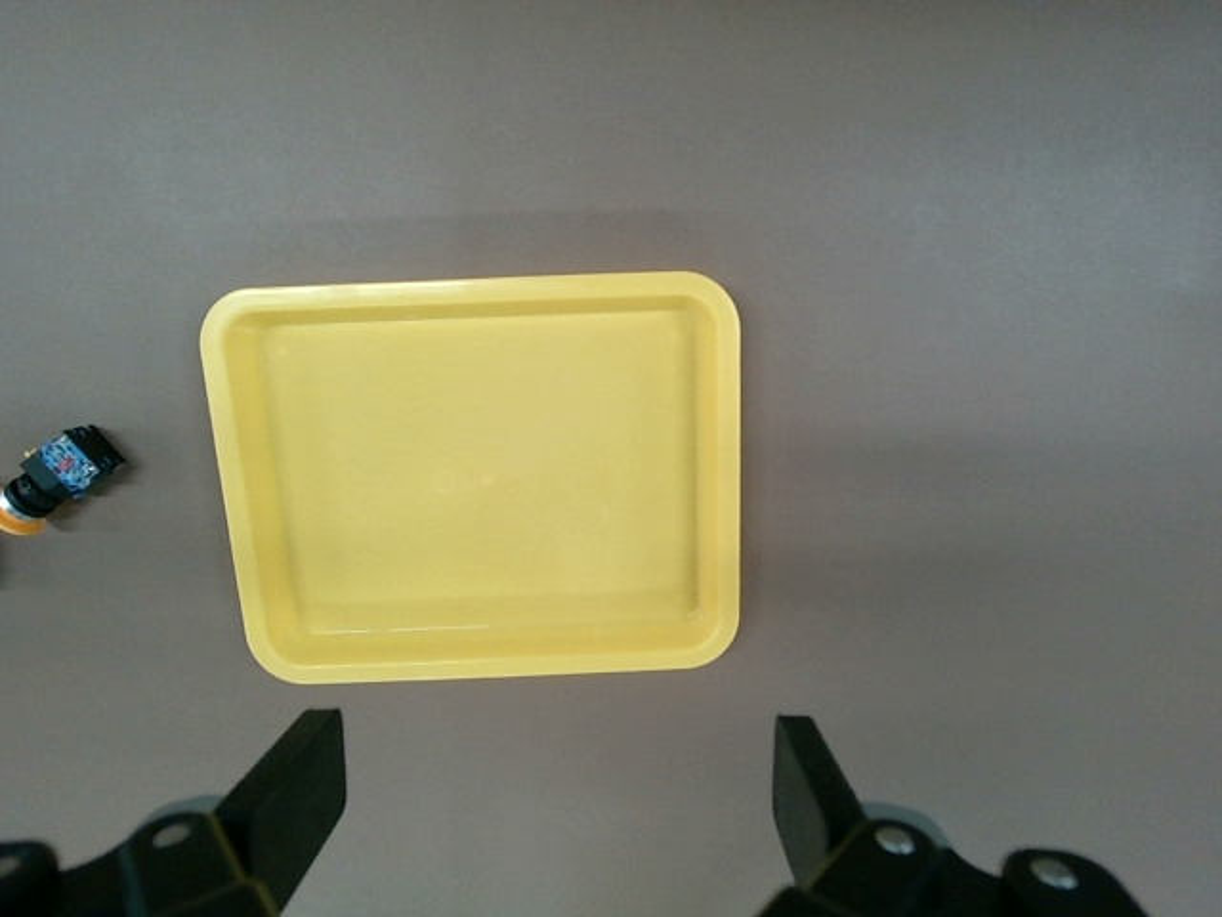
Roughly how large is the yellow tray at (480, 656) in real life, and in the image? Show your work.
Actual size ≈ 33.4 cm
Opposite edges: (222, 489), (739, 467)
Size in pixels = √((739 − 222)² + (489 − 467)²) = 517 px
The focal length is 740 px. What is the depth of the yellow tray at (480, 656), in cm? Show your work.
Distance from the camera = focal length × actual size / size in pixels = 740 × 33.4 / 517 = 47.8 cm
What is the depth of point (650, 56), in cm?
45.0
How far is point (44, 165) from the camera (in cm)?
45.6
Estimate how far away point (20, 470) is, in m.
0.50
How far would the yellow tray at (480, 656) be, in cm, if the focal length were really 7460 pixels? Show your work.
Distance from the camera = focal length × actual size / size in pixels = 7460 × 33.4 / 517 = 481.9 cm
